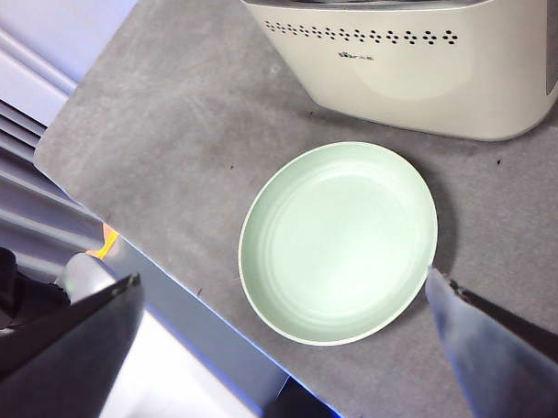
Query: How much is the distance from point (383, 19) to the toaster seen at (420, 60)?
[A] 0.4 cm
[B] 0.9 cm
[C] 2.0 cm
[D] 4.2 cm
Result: D
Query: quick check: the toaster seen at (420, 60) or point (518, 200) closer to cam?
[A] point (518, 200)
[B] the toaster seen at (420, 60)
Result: B
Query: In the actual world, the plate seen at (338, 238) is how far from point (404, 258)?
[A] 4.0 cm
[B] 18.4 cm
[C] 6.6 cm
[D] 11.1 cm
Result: C
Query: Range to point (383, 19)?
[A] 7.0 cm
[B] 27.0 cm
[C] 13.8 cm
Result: B
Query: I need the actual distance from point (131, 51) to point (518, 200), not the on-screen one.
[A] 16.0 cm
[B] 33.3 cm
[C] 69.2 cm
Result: C
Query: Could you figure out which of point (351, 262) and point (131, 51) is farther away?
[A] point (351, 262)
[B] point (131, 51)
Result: B
